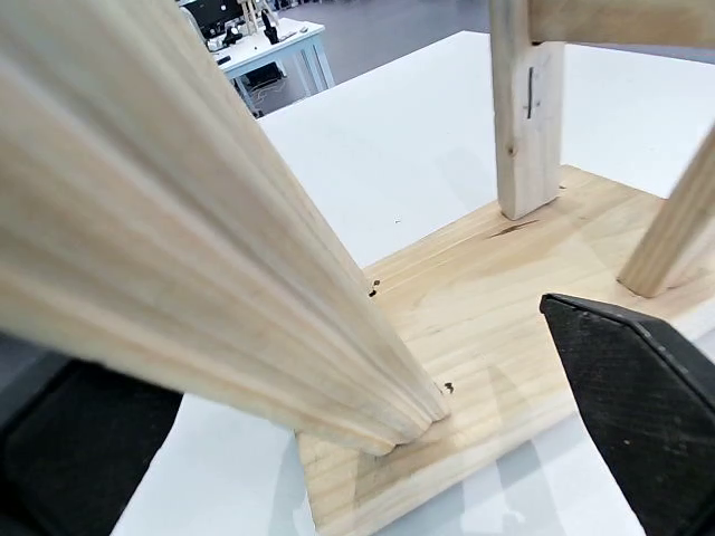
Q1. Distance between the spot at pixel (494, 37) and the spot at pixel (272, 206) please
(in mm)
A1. approx 177 millimeters

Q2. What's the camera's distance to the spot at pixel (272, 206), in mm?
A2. 65 millimeters.

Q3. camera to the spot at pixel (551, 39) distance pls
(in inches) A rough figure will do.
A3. About 6 inches.

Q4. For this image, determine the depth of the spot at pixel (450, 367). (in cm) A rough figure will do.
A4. Depth: 14 centimeters.

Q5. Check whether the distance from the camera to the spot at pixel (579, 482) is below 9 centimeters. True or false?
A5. false

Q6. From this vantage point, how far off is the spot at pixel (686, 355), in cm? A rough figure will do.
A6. Roughly 6 centimeters from the viewpoint.

